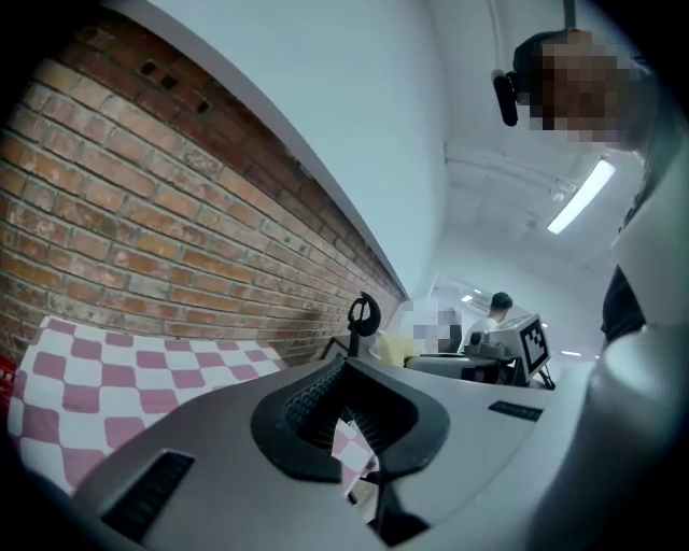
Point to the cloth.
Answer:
(98, 371)

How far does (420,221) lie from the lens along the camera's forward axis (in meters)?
1.319

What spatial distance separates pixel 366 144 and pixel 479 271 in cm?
294.2

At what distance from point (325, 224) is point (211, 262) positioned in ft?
1.543

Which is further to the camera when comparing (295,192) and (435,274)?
(435,274)

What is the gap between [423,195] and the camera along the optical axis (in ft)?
3.804

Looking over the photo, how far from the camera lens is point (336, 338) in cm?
119.2

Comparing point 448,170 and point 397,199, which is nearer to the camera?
point 397,199

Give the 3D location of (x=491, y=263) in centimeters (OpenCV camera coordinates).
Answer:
(255.1, -25.0, 220.3)

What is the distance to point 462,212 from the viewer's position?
227.8 cm

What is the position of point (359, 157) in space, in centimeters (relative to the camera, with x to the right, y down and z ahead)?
(6.0, -41.7, 48.9)

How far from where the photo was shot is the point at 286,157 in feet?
1.450

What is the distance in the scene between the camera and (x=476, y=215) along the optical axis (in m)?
2.122

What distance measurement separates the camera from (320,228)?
0.689 meters

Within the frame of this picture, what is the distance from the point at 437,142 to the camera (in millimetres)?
1019

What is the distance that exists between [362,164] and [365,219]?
222 millimetres

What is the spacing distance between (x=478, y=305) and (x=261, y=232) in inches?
128.33

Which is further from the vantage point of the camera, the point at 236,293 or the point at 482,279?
the point at 482,279
